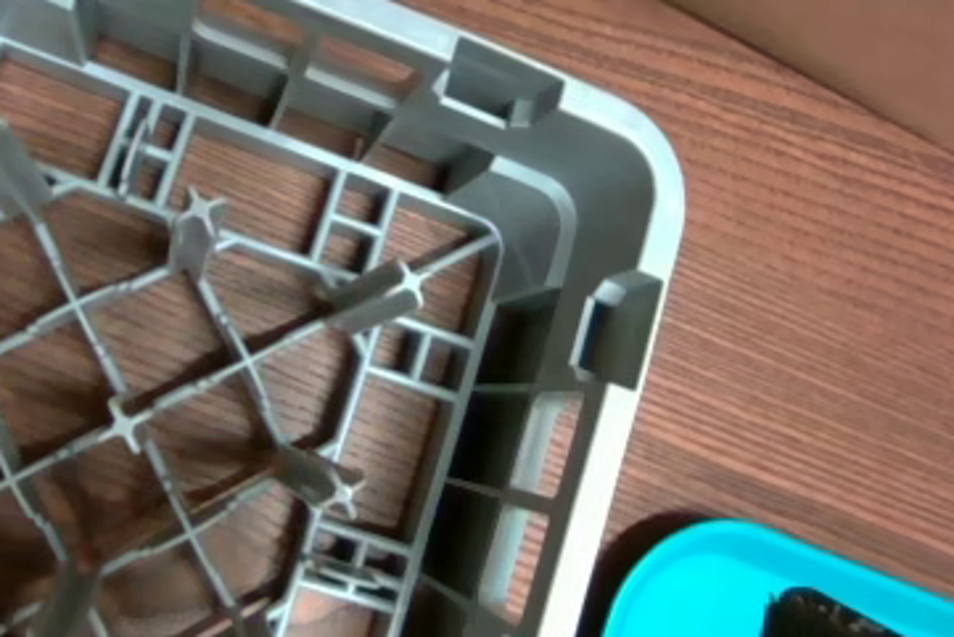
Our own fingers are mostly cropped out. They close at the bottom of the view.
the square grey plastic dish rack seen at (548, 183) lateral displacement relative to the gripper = 2.3 inches right
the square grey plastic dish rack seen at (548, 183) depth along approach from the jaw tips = 6.9 inches
